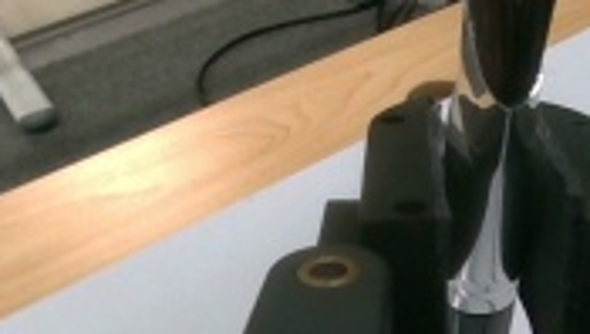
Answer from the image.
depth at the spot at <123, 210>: 40.8cm
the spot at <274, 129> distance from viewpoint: 44.8cm
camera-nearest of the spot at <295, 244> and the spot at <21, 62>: the spot at <295, 244>
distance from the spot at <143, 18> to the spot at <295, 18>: 33.0cm
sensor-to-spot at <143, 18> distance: 173.8cm
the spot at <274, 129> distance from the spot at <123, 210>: 9.9cm
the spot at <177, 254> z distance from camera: 35.3cm
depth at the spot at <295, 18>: 171.7cm
